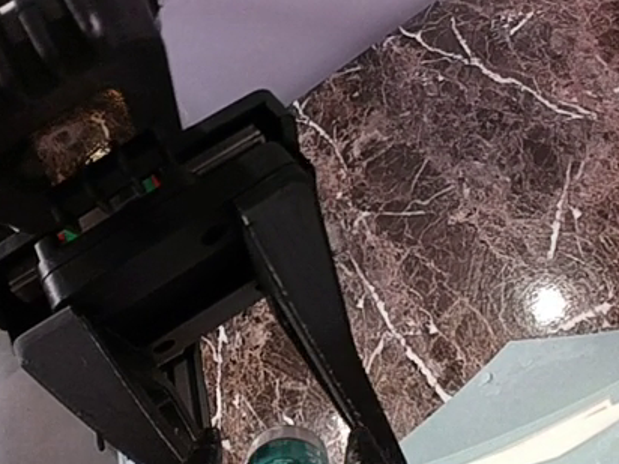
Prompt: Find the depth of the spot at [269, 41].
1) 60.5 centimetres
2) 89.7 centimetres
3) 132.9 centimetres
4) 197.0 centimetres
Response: 1)

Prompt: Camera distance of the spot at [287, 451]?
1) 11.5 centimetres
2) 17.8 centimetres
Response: 1)

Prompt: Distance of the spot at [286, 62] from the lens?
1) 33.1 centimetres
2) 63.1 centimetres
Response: 2)

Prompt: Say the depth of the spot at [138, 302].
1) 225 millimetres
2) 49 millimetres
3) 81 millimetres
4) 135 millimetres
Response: 4)

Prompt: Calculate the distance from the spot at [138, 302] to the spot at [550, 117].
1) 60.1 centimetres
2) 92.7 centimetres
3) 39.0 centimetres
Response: 3)

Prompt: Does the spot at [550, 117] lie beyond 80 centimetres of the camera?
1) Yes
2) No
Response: 2)

